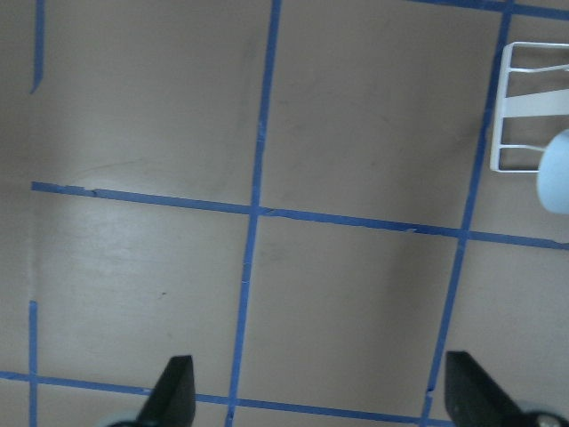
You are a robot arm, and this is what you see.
Give the depth of pixel (51, 73) relative to the camera.
44.0 centimeters
Give the depth of pixel (477, 253) relative to the camera.
47.3 centimeters
Give the depth of pixel (31, 132) relative to the camera.
45.1 centimeters
Give the depth of pixel (285, 321) relative to the camera.
48.9 centimeters
